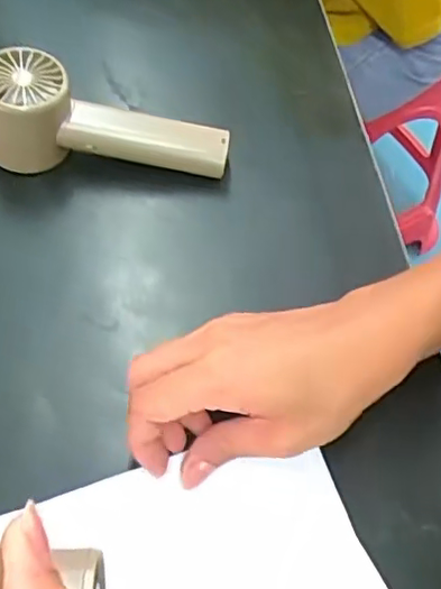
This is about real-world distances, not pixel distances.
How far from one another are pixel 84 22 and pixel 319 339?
393 millimetres

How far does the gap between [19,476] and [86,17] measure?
1.304 feet

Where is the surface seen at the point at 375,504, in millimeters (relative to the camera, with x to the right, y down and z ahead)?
(77, 104, 340)

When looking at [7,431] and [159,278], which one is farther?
[159,278]

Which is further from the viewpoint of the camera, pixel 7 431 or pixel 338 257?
pixel 338 257

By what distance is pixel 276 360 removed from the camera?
0.298 m

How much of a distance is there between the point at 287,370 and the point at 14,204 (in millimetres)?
223

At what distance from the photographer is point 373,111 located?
850mm

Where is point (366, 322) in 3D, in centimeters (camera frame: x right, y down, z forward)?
(6.6, 1.3, 30.8)

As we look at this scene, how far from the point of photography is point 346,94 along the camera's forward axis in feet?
1.628

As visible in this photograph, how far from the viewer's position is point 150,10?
54.5cm

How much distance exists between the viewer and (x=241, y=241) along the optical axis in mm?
414

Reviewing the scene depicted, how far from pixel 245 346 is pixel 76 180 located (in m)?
0.190

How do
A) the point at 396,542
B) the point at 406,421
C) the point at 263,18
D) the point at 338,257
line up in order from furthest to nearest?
the point at 263,18 > the point at 338,257 > the point at 406,421 > the point at 396,542

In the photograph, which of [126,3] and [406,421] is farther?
[126,3]

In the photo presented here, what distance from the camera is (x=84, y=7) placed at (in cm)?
55.4

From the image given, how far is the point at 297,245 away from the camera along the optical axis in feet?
1.378

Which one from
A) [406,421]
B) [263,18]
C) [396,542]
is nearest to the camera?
[396,542]

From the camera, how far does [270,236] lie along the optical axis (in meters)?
0.420

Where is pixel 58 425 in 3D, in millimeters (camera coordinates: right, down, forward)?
(-83, 67, 343)

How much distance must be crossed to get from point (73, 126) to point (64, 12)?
204mm

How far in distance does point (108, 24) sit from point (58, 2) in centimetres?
4.9

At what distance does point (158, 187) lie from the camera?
43.0 centimetres
